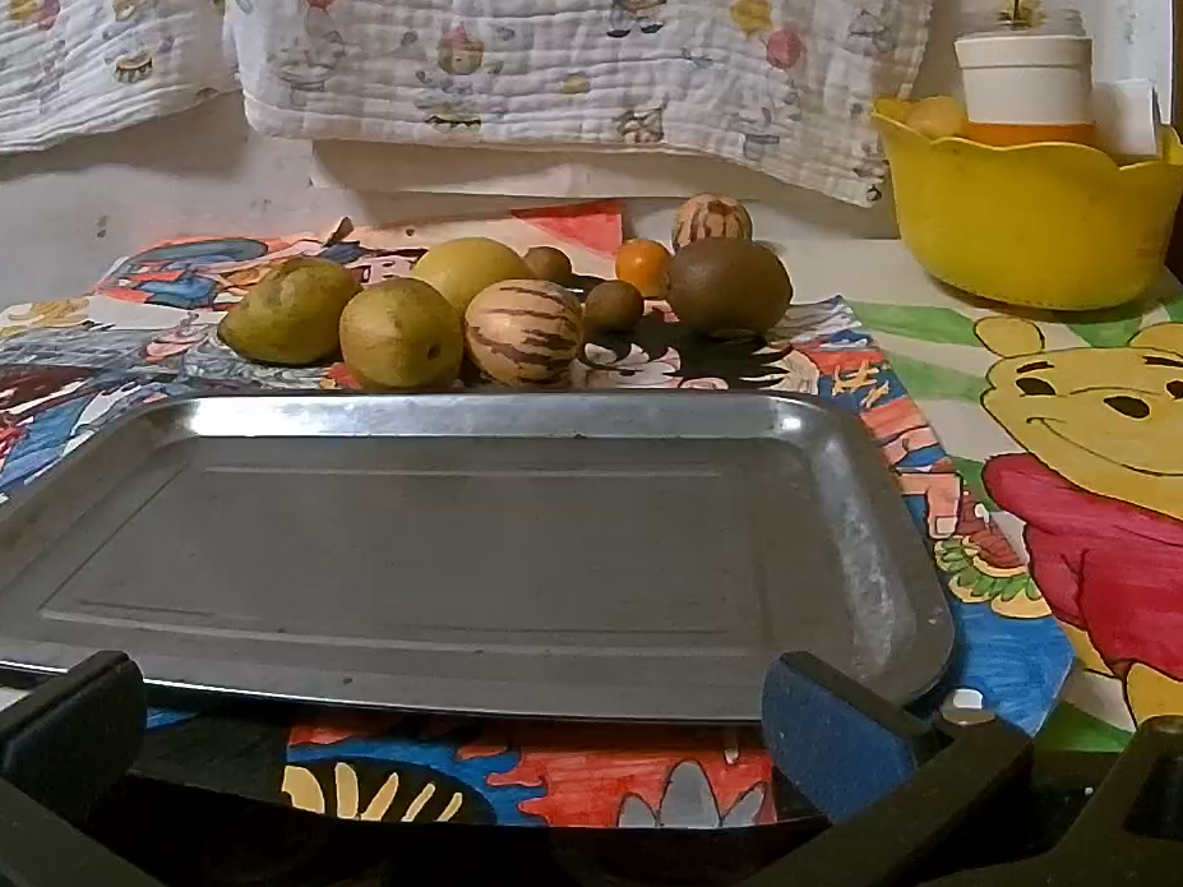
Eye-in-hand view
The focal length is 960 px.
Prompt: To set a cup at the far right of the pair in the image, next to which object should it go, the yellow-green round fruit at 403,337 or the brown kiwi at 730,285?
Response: the brown kiwi

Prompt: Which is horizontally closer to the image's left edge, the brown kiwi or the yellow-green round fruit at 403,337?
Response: the yellow-green round fruit

